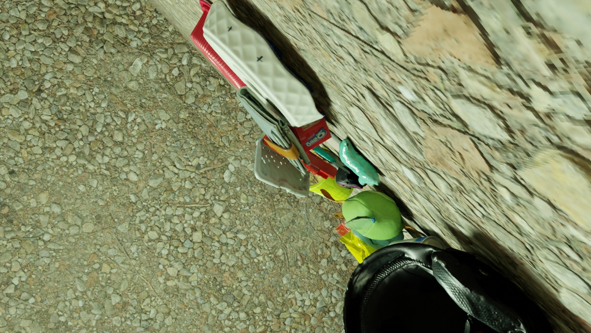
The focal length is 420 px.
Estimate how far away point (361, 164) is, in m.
0.68
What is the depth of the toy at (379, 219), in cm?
83.3
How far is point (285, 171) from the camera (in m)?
0.79
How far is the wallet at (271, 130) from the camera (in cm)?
62.8
